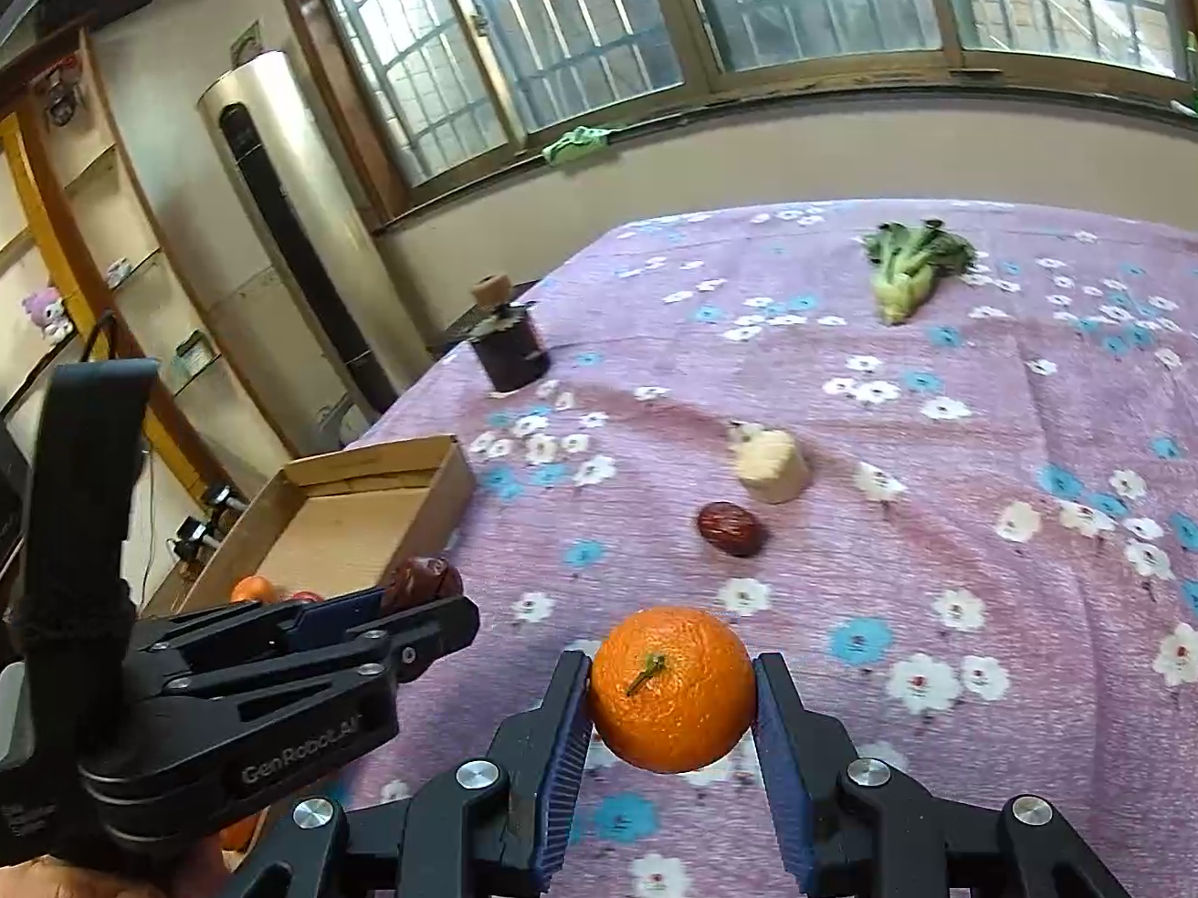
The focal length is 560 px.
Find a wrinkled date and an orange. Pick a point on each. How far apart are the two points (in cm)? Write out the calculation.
Wrinkled date: at (726, 523), depth ≈ 24.4 cm
Orange: at (670, 675), depth ≈ 10.9 cm
Offset across the image ≈ 3.9 cm
Depth offset = 24.4 - 10.9 = 13.5 cm
Straight-line distance = √(offset across the image² + depth offset²) = √(3.9² + 13.5²) = 14.1 cm
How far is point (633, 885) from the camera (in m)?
0.160
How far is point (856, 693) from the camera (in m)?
0.187
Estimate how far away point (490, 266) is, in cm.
170.2
